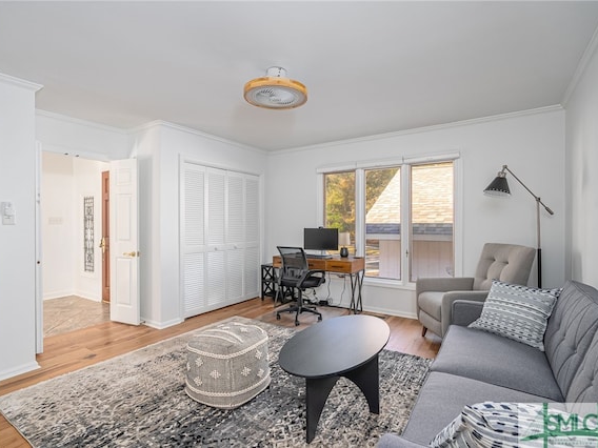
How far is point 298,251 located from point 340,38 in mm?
2867

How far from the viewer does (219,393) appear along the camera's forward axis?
227 centimetres

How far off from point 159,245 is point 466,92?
3635 mm

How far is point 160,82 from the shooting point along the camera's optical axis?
9.26 ft

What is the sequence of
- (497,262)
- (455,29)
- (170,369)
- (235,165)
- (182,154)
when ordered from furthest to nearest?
(235,165) > (182,154) > (497,262) > (170,369) > (455,29)

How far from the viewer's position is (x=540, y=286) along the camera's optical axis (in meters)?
3.48

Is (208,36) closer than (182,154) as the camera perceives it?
Yes

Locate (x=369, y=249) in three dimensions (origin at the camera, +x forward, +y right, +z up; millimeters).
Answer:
(4840, 1004, -371)

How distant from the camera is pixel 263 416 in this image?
2.17 metres

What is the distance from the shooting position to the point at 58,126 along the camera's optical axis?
3.58 m

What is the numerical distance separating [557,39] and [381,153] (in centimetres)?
243

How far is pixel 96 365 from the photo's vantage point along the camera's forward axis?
9.47 ft

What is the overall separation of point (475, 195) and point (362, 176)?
146 cm

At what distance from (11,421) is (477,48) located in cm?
398

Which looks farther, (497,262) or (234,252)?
(234,252)

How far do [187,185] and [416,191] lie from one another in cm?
300

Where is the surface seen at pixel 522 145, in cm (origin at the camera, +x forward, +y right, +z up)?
(373, 245, 86)

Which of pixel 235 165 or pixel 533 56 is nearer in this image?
pixel 533 56

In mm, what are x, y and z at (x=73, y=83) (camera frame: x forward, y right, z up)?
(2805, -1940, 1206)

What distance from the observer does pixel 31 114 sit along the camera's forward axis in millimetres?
2877

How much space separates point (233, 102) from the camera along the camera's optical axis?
3.30m

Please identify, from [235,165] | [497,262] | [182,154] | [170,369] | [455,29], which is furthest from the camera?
[235,165]

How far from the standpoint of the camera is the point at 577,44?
2.33m
